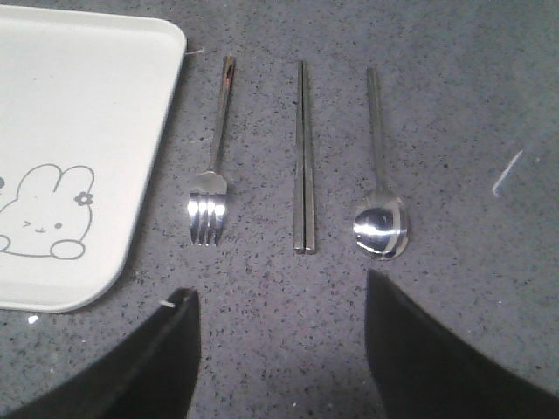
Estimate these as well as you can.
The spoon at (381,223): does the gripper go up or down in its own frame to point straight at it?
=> down
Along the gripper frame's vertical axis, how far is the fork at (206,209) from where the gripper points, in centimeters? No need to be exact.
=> down by 4 cm
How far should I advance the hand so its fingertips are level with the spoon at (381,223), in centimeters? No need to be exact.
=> 17 cm
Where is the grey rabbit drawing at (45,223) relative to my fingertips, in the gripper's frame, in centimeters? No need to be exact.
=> left by 15 cm, down by 4 cm, forward by 15 cm
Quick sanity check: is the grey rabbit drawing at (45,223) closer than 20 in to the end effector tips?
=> yes
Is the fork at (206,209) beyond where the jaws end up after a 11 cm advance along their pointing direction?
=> yes
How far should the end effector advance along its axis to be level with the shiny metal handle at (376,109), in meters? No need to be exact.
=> 0.26 m
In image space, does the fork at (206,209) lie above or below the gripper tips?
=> above
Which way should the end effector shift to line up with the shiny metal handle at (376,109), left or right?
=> right
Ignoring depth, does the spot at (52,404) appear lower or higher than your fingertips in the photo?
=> lower
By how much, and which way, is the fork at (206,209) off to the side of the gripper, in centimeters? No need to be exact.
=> left by 5 cm
